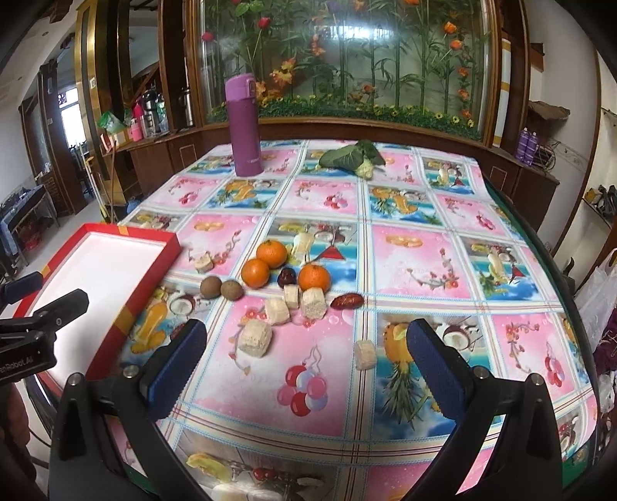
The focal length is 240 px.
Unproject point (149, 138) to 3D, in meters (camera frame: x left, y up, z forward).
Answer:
(1.129, 0.833, 1.289)

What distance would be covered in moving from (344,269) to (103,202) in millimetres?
2590

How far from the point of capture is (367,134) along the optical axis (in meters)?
1.16

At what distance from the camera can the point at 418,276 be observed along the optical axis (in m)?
0.26

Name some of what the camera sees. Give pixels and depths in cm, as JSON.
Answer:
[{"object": "purple flask", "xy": [243, 127], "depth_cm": 42.3}, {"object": "patterned tablecloth", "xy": [420, 266], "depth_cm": 27.3}, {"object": "leafy green vegetable", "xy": [353, 158], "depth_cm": 46.0}]

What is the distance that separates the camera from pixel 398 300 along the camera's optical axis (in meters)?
0.24

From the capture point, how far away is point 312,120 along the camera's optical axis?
1164mm

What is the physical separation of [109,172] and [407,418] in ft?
7.99

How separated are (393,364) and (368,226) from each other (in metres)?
0.21

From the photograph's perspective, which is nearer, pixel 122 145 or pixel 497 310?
pixel 497 310

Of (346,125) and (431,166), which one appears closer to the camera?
(431,166)

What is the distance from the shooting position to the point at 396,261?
283 mm

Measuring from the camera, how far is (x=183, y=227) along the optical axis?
35.5 cm

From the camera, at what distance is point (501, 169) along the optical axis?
988 millimetres

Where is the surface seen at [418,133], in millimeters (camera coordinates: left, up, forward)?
(-623, 667, 1081)

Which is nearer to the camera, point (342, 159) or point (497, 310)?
point (497, 310)

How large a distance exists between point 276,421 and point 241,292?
0.441 feet

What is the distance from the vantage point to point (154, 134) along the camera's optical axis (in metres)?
1.35
